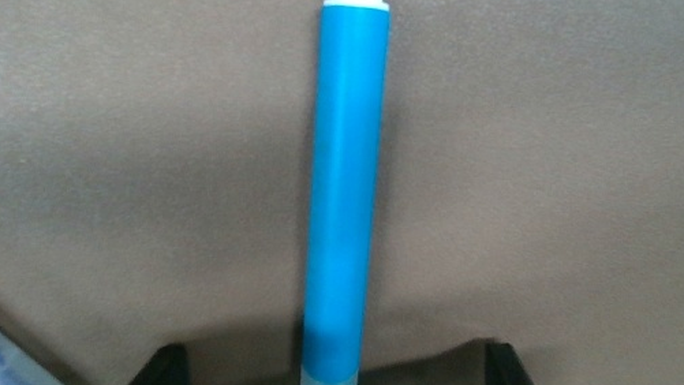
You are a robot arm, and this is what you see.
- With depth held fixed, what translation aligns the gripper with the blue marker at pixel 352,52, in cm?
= right by 0.6 / up by 8.9
